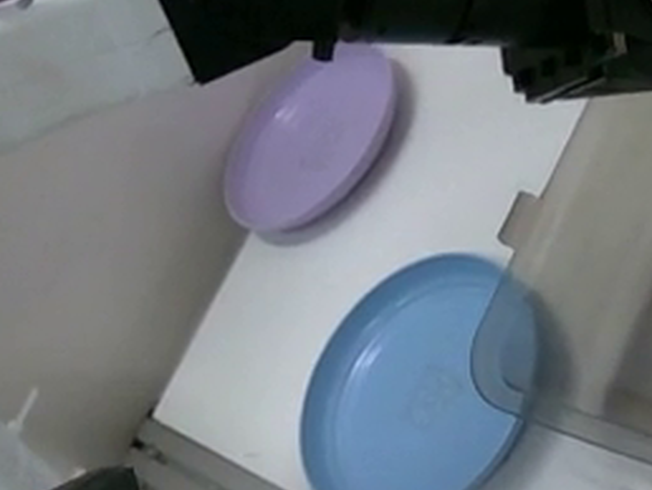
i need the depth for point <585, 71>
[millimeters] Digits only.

479

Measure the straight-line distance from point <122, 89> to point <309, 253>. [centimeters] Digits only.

45.1

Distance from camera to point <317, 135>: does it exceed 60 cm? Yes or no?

Yes

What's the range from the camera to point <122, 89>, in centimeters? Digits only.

41.5

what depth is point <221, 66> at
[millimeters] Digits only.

418

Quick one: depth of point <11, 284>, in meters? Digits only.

0.880

